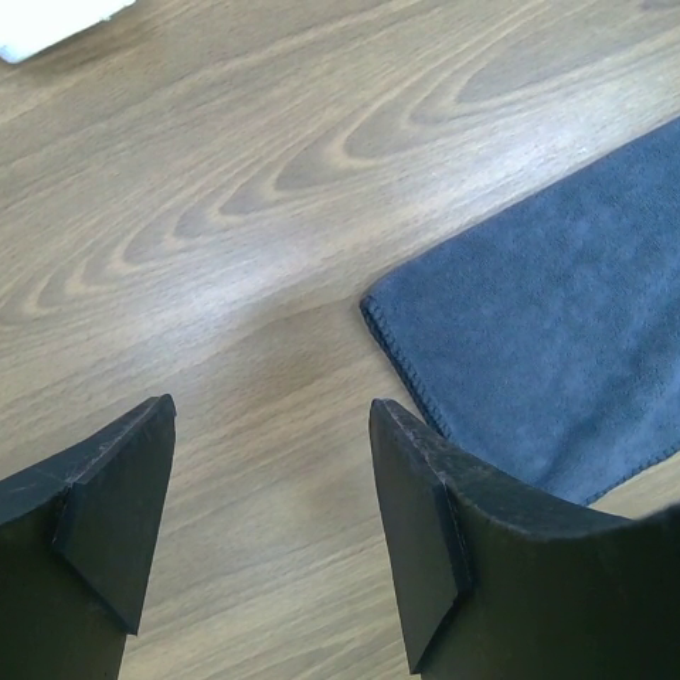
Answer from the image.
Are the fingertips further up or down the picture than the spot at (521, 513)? up
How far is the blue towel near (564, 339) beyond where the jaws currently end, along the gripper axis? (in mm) 83 mm
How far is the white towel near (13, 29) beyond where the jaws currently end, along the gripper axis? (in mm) 159 mm
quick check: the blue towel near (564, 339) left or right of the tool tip right
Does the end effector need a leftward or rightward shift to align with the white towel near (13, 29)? left
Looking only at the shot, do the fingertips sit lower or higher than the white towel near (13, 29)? lower
